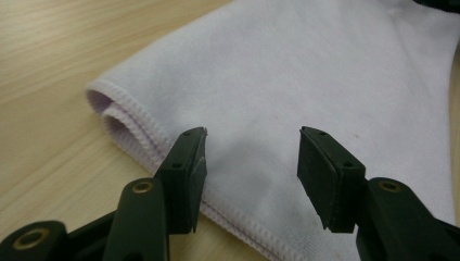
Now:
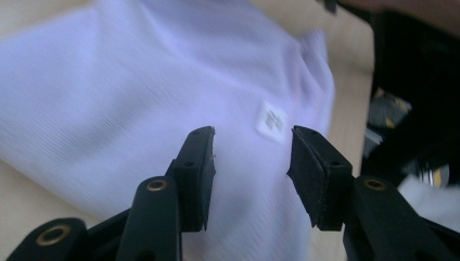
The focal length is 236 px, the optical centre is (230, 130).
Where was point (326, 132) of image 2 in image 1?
[440, 131]
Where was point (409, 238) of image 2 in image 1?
on the gripper
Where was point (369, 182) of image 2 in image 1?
on the gripper
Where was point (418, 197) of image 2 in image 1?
out of view
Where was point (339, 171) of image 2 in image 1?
on the gripper
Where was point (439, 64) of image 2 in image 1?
out of view
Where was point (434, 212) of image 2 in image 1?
out of view
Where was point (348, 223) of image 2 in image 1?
on the gripper
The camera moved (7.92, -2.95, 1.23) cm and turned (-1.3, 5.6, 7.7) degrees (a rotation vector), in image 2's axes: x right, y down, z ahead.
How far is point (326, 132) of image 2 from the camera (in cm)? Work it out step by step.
Match in image 1: (440, 131)
Lens distortion: small
With the camera's turn undone = (440, 131) rotated by (1.3, -5.6, -7.7) degrees = (400, 101)
Shift in x = 400 - 326 = 74 px
Pixels from centre = 400 - 230 = 170 px
Depth = (focal length * move right - pixels from centre * move ahead) / shift = (236 * 7.92 - 170 * 1.23) / 74 = (1869.12 - 209.1) / 74 = 1660.02 / 74 = 22.4 cm
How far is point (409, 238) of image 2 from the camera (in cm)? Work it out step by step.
Match in image 1: it moves with the camera, so can't triangulate
Estimated depth: about 4.9 cm
